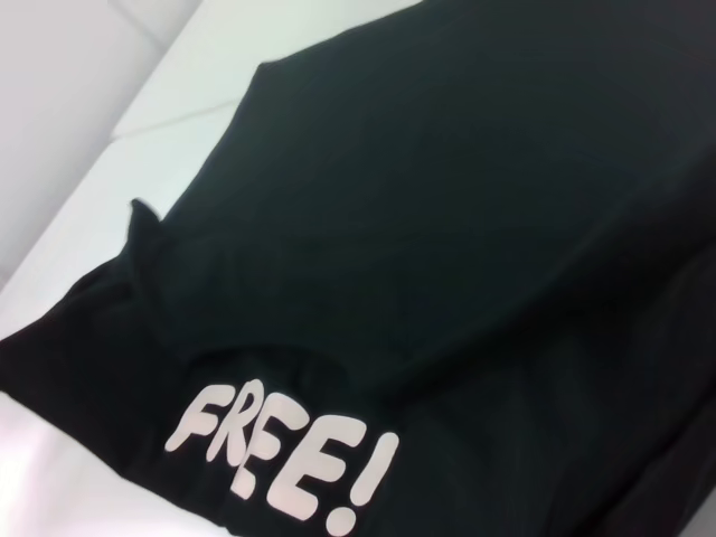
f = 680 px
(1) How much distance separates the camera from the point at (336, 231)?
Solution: About 0.434 m
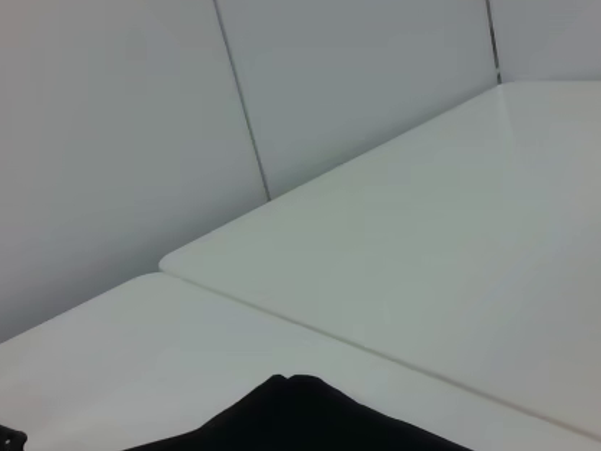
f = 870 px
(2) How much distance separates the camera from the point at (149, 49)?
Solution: About 0.917 m
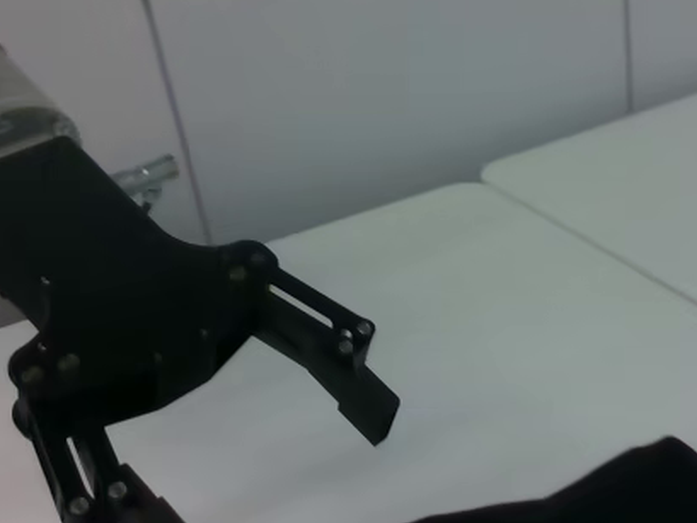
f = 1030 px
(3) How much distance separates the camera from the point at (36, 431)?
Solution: About 0.332 m
